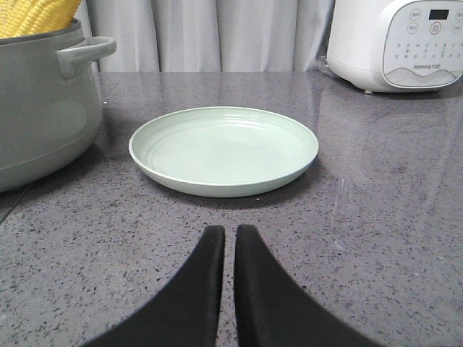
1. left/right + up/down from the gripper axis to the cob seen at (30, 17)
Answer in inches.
Left by 7.1 inches / up by 3.0 inches.
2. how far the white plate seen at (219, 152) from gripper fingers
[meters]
0.288 meters.
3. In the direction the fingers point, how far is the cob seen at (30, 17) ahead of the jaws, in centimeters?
25.9 centimeters.
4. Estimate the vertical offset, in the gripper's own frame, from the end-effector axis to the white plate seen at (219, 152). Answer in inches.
Down by 2.5 inches.
